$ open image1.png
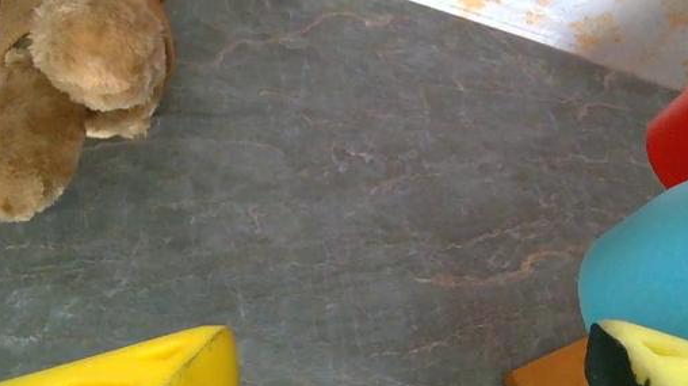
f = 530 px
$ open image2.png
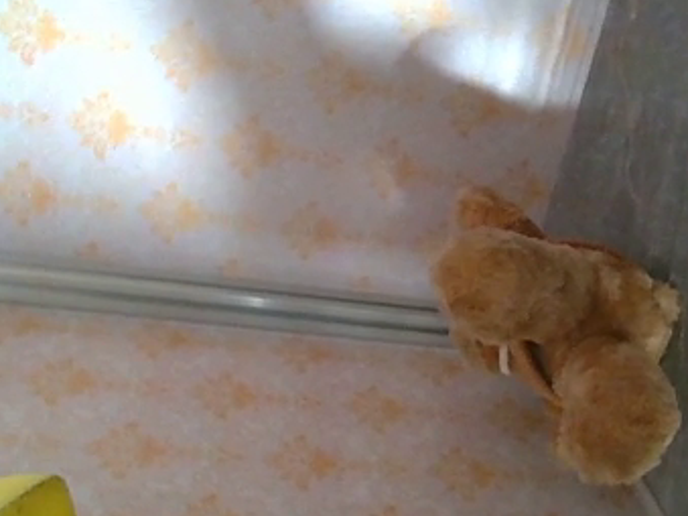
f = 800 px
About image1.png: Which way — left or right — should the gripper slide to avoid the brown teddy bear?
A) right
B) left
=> A) right
